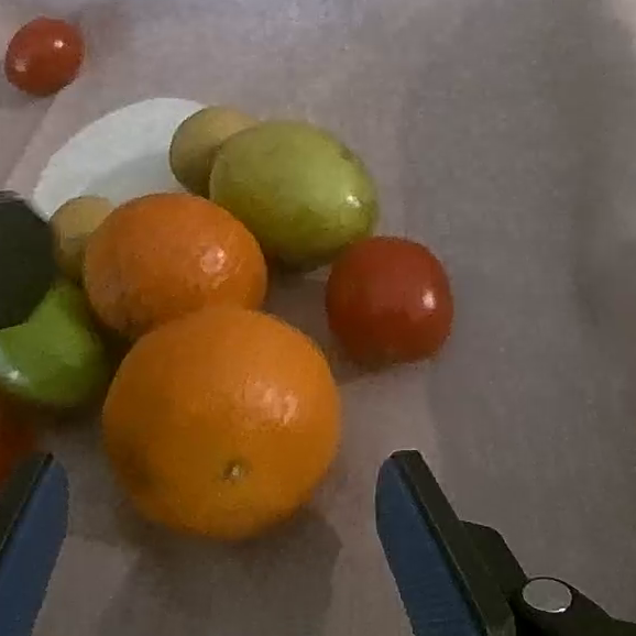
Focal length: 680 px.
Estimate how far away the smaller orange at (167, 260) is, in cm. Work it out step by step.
True size ≈ 4.0 cm
Edges: (83, 282), (254, 238)
Size in the image = √((254 − 83)² + (282 − 238)²) = 177 px
Depth = focal length × true size / size in the image = 680 × 4.0 / 177 = 15.4 cm
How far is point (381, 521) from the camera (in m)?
0.110
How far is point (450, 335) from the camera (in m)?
0.149
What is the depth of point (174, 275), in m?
0.142
